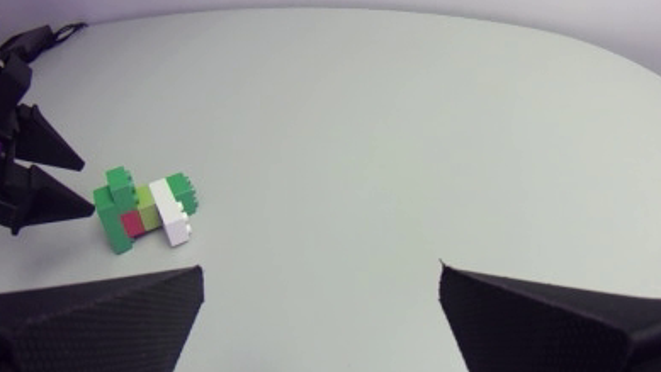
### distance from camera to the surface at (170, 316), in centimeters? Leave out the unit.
8.8

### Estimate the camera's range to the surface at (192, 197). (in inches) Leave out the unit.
14.3

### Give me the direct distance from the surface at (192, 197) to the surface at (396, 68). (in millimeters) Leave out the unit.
324

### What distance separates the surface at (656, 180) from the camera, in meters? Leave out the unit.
0.337

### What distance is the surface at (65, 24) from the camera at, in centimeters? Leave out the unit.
88.5

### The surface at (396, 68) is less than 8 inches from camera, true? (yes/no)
No

